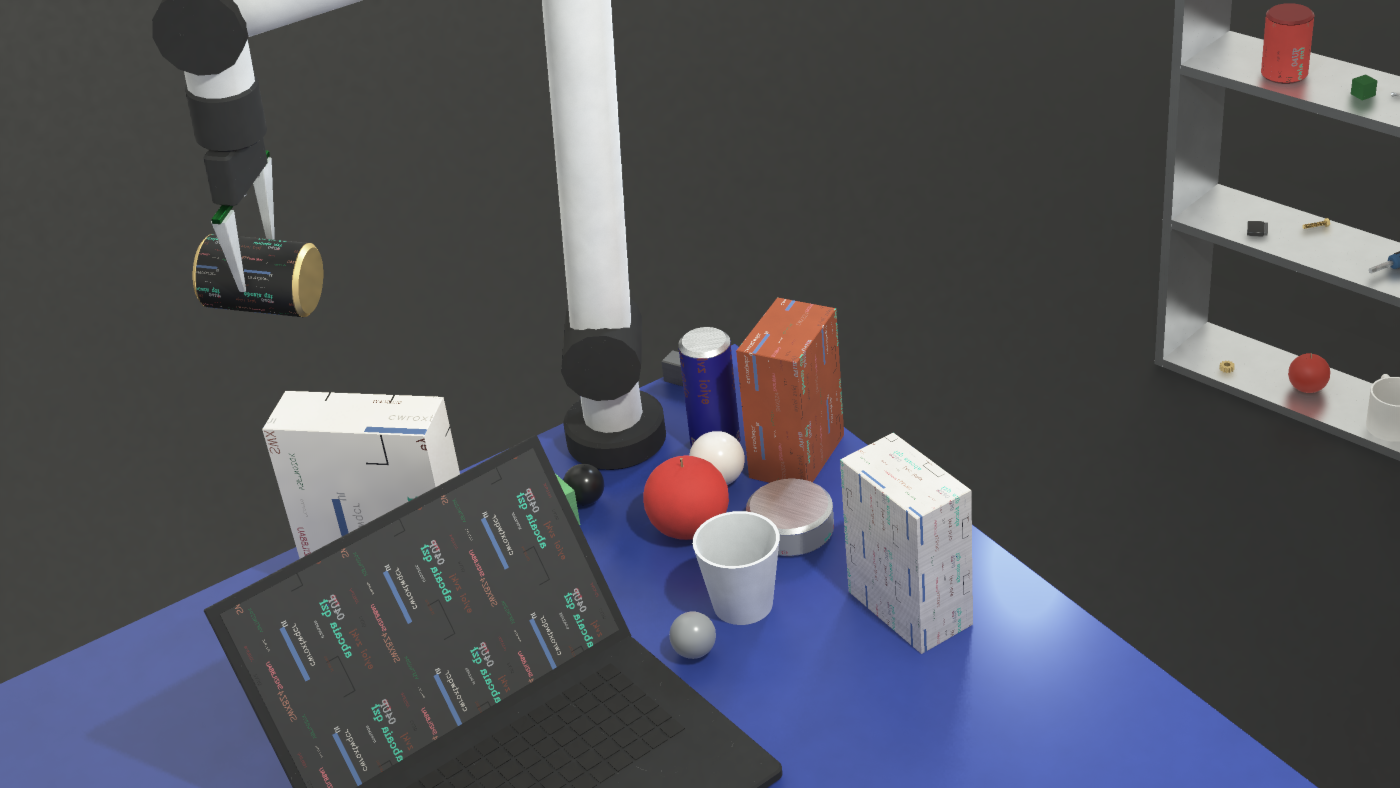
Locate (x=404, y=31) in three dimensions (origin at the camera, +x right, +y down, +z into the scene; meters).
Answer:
(-0.782, -0.959, 5.028)

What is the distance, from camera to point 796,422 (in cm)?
187.5

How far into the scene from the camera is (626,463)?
1.975 metres

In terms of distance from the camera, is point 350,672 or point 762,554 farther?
point 762,554

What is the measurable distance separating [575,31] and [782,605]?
0.565 m

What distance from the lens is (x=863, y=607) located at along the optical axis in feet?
5.835

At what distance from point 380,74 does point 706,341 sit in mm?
3119

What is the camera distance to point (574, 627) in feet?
5.692

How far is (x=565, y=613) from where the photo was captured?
173.2 cm

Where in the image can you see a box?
(791, 391)

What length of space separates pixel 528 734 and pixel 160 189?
309.2 centimetres

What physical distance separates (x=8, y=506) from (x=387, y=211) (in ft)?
3.711

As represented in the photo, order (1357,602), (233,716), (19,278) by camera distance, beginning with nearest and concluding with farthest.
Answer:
(233,716) → (1357,602) → (19,278)

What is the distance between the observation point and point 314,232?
4218mm

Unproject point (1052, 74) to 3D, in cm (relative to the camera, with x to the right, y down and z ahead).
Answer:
(83.3, -75.5, 448.9)

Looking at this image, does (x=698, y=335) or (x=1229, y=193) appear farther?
(x=1229, y=193)

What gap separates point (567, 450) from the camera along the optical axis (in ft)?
6.618

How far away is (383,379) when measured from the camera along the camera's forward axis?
372.8 centimetres
